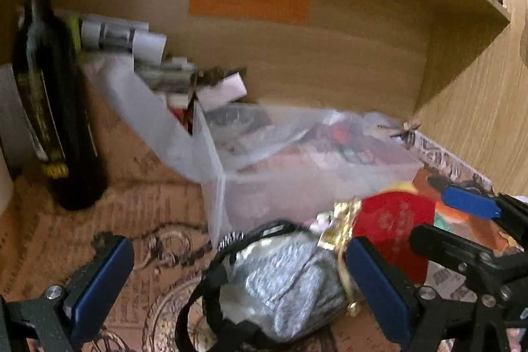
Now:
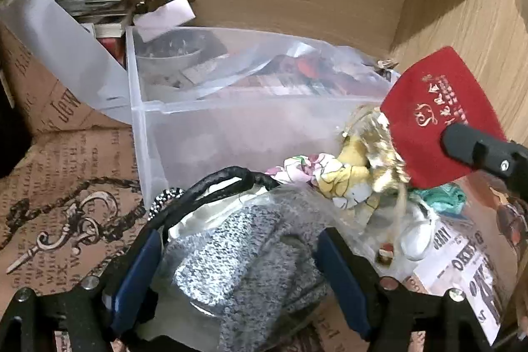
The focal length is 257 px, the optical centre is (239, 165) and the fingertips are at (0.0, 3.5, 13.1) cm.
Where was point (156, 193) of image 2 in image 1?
[224, 234]
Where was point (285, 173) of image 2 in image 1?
[317, 224]
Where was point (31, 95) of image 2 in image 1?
[114, 148]
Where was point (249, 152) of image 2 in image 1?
[291, 210]
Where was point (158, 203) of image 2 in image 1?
[226, 240]
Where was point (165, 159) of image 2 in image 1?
[233, 212]
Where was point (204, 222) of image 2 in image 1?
[261, 251]
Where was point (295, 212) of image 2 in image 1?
[322, 249]
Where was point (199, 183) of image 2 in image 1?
[257, 229]
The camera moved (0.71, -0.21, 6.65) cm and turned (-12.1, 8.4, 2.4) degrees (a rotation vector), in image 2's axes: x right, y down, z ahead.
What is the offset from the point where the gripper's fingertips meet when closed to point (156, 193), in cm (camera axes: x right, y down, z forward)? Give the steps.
In image 1: (224, 234)
Lens distortion: too large to triangulate
Depth ~ 15.7 cm
Right of the camera ~ -5.3 cm
Down from the camera ~ 1.8 cm
From the fingertips = (right, down, depth) - fingertips = (-5.3, 1.8, 15.7) - (0.0, 3.5, 13.1) = (-5.3, -1.7, 2.6) cm
Would closing now pinch that exact spot? no
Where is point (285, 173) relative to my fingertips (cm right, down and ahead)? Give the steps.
In image 1: (317, 224)
Lens distortion: small
With the camera's turn undone = (317, 224) rotated by (12.1, -8.4, -2.4) degrees = (277, 165)
Parallax in x = 277 - 285 = -8 px, too small to triangulate
Depth ~ 16.8 cm
Right of the camera = (x - centre x) * depth / focal length = (285 - 239) * 16.8 / 257 = 3.0 cm
Down from the camera = (y - centre y) * depth / focal length = (173 - 165) * 16.8 / 257 = 0.5 cm
From the fingertips = (right, down, depth) - fingertips = (3.0, 0.5, 16.8) - (0.0, 3.5, 13.1) = (3.0, -3.0, 3.7) cm
Would closing now pinch that exact spot? no
